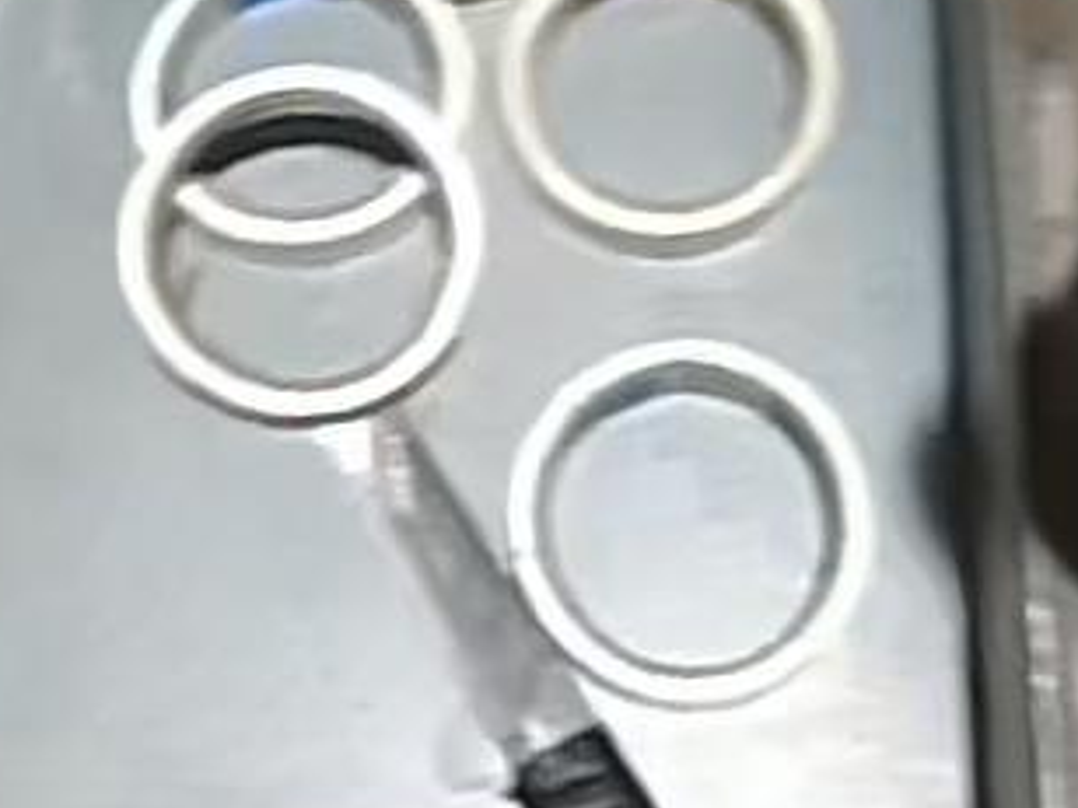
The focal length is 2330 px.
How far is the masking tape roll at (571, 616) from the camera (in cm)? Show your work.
Opposite edges: (506, 530), (879, 530)
Actual size: about 9.5 cm
Size in the image = 879 - 506 = 373 px
Depth = focal length * actual size / size in the image = 2330 * 9.5 / 373 = 59.3 cm
